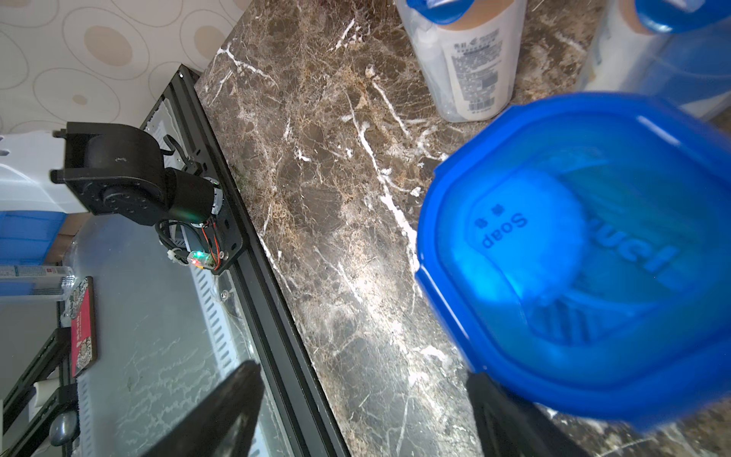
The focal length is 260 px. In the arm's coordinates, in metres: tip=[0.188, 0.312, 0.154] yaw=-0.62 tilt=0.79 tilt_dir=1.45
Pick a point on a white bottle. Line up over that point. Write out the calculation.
White bottle: at (463, 34)
Going straight down, the gripper lands at: (438, 324)
Error right in the image ≈ 0.041 m
Error up in the image ≈ 0.161 m
Image right, in the arm's axes = (cos(yaw), sin(yaw)) = (cos(-0.62), sin(-0.62)) = (0.814, -0.581)
Image up, in the arm's axes = (-sin(yaw), cos(yaw)) = (0.581, 0.814)
Move = error right * image right + error up * image up = 0.041 * (0.814, -0.581) + 0.161 * (0.581, 0.814) = (0.127, 0.107) m
Goal = tip + move = (0.188, 0.312) + (0.127, 0.107) = (0.315, 0.419) m
Length of the move = sqrt(0.127^2 + 0.107^2) = 0.166 m
Lined up already (within 0.02 m)? 0.166 >= 0.02, so no
